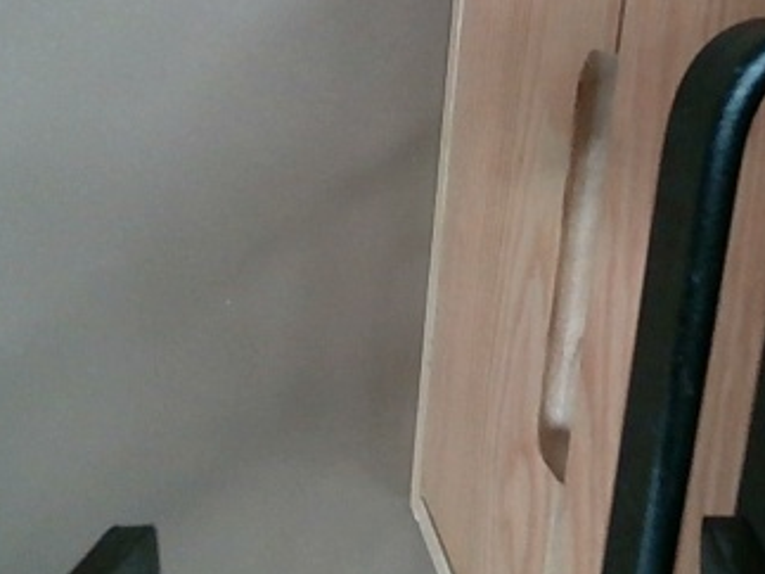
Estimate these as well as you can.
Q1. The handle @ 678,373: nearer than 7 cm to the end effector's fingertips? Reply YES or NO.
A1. YES

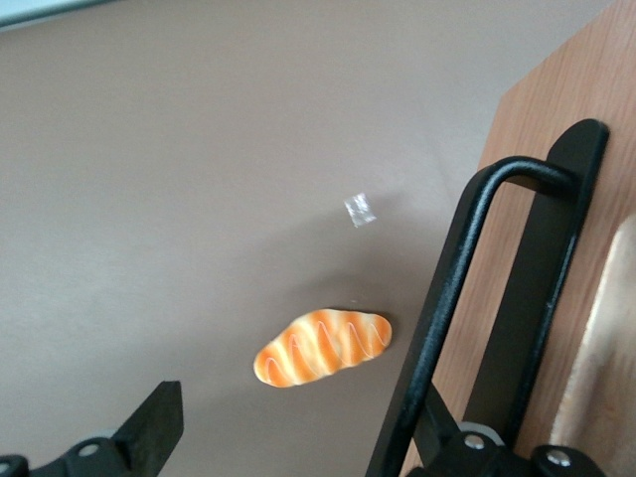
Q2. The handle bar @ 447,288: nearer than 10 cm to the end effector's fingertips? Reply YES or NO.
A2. YES

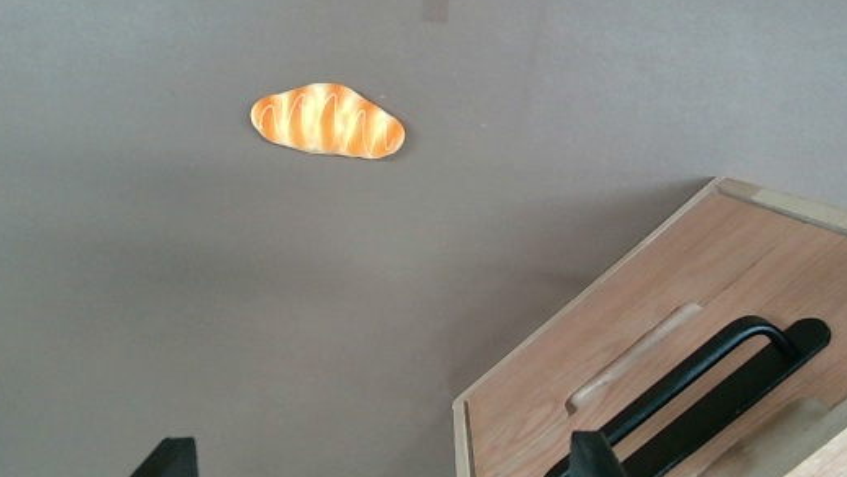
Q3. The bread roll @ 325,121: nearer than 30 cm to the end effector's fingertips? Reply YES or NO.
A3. NO

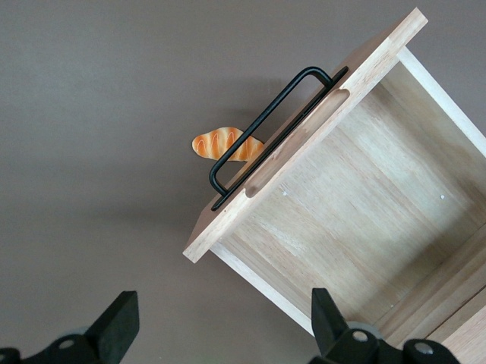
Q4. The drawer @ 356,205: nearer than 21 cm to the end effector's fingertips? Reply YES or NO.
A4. NO

